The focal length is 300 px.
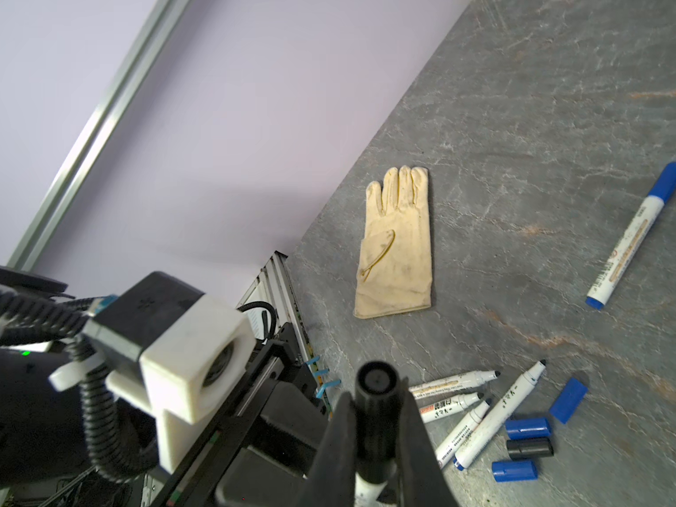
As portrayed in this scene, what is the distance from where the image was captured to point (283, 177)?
66.4cm

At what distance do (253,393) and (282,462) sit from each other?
0.036 m

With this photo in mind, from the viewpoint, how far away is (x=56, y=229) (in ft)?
1.968

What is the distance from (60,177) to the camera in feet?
1.755

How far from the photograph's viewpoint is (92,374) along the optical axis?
13.7 cm

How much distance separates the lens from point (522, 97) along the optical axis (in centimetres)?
37.5

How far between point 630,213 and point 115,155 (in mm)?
738

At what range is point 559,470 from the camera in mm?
225

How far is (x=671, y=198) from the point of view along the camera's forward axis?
8.77 inches

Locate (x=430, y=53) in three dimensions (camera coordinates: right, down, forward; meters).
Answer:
(0.203, -0.409, 0.612)

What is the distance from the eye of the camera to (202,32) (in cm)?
50.6

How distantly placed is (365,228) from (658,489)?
419 millimetres

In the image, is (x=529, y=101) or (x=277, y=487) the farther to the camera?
(x=529, y=101)

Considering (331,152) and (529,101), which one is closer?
(529,101)

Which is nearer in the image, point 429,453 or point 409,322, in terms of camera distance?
point 429,453

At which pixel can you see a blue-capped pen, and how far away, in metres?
(633, 236), 0.225 metres

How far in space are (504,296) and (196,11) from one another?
604mm

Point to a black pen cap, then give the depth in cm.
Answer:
[375,388], 8.0 cm

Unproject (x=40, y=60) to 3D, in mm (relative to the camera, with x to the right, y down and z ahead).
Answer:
(-419, -259, 470)
